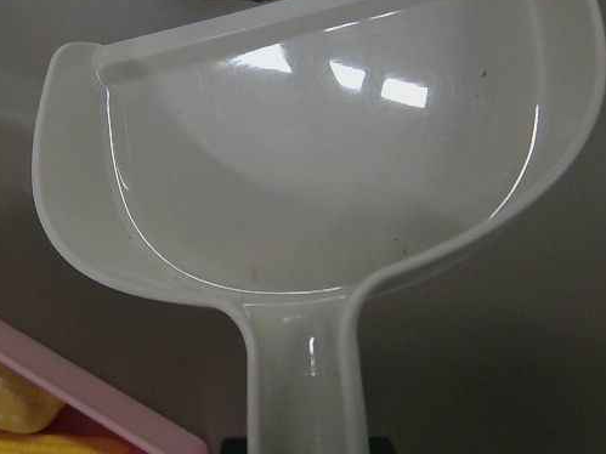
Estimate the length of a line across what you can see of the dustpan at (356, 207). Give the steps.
True size ≈ 15.8 cm
Edge pixels: (99, 280), (581, 145)
Size in the image = √((581 − 99)² + (280 − 145)²) = 501 px
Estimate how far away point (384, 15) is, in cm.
25.8
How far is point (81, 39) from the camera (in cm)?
50.9
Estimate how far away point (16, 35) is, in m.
0.517
